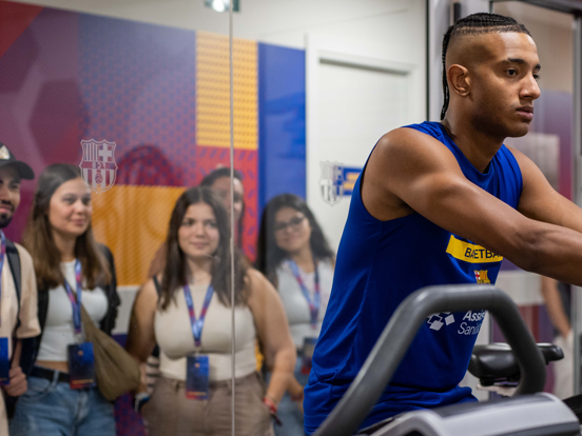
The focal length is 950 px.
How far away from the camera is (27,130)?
2855 millimetres

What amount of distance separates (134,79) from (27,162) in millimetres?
486

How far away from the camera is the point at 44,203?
2885 millimetres

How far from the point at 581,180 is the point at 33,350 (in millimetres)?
2182

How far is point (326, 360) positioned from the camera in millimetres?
1829

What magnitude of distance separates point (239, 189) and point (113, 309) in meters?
0.68

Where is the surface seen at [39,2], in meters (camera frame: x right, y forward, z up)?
(-0.76, 2.92, 0.65)

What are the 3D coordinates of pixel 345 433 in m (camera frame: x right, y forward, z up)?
(0.06, 1.09, -0.25)

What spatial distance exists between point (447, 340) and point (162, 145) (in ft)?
5.46

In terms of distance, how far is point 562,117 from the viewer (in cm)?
379

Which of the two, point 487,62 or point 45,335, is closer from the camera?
point 487,62

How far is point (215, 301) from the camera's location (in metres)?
3.30

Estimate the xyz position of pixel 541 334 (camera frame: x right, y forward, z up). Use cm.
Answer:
(101, 377, -47)

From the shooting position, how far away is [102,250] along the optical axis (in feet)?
9.91

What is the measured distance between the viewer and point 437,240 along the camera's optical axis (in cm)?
179

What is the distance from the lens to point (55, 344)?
2.90 metres

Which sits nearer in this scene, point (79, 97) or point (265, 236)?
point (79, 97)

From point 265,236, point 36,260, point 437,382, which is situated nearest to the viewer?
point 437,382

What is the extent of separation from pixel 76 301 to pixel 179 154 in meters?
0.63

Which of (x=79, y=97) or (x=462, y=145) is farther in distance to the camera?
(x=79, y=97)

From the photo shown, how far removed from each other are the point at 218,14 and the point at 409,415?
2.45 metres

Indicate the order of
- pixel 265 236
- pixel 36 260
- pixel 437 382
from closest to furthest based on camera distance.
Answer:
pixel 437 382, pixel 36 260, pixel 265 236

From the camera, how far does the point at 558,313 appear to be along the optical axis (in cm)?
377
